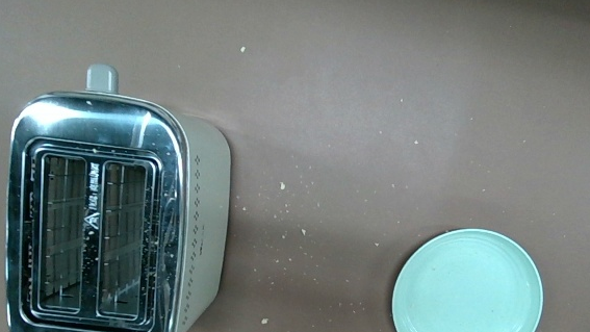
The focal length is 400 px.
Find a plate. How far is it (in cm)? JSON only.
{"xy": [466, 302], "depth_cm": 54.2}
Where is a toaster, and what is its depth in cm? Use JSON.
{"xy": [120, 187], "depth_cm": 36.1}
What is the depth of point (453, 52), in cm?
50.6
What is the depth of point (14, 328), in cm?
35.3
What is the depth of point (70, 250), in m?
0.376
